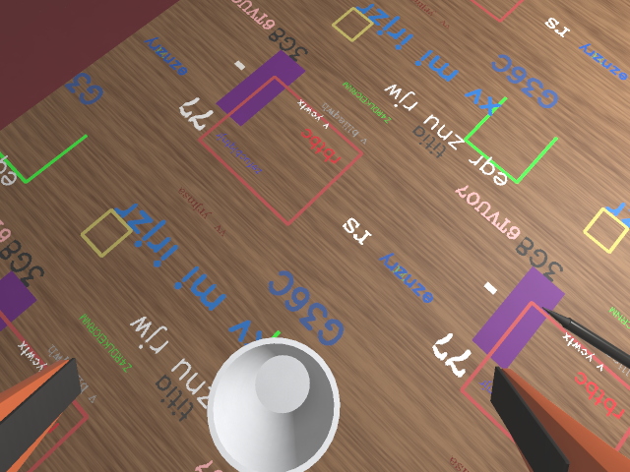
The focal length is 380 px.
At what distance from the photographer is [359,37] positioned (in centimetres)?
37.3

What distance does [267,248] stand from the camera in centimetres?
31.6

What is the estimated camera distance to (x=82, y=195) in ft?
1.06

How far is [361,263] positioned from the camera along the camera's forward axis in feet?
1.04

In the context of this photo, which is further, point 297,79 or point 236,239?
point 297,79

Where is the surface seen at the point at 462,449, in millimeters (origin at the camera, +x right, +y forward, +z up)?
(108, 283, -158)

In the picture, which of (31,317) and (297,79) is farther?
(297,79)

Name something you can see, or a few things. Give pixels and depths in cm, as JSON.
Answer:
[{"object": "cup", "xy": [273, 407], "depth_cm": 28.2}, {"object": "pen", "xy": [592, 338], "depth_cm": 29.8}]

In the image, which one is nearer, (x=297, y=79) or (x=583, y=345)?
(x=583, y=345)

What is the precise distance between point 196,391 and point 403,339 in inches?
6.38

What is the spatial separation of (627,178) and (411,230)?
0.672ft

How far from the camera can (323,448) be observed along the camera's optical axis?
0.621 feet

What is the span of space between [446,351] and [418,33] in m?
0.30

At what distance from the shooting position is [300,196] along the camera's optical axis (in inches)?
12.95

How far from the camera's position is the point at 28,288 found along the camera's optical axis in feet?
0.99

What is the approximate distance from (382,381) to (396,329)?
4.0 cm

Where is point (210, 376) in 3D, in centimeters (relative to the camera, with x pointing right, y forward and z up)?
(-7.9, 29.0, -10.6)

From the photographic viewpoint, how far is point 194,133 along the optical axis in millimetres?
340
